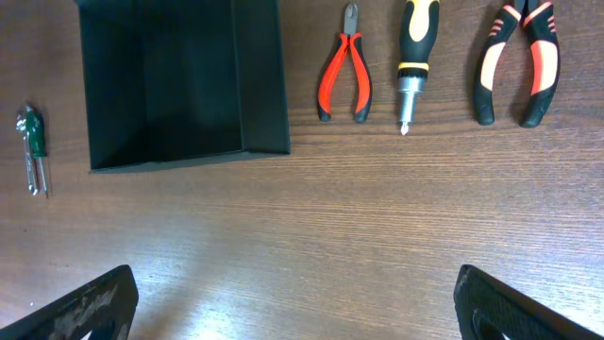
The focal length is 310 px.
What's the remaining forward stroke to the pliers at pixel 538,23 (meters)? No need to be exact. 0.18 meters
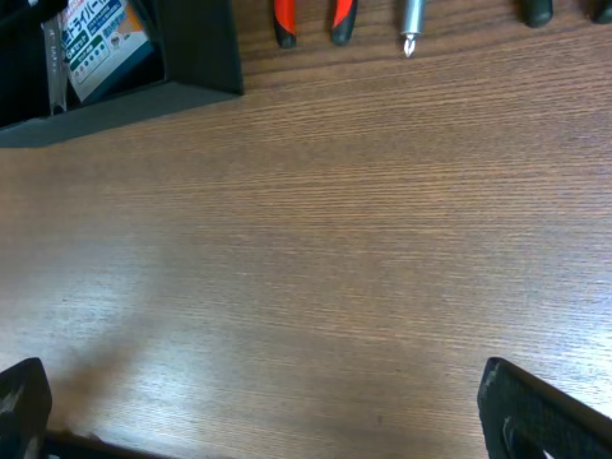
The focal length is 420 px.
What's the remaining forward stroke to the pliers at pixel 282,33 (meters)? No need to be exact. 0.21 meters
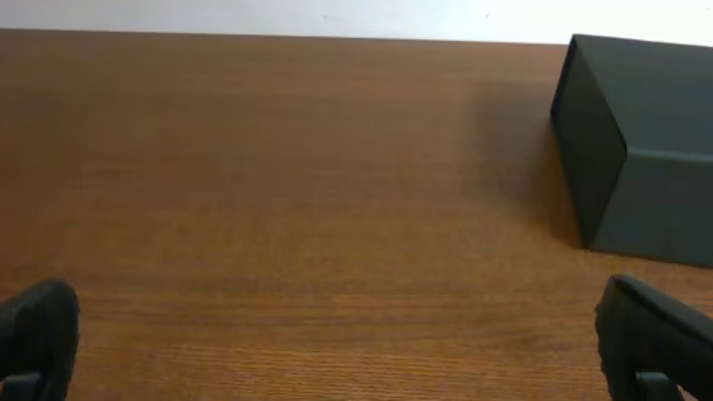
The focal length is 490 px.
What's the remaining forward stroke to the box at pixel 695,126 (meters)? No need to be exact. 0.20 meters
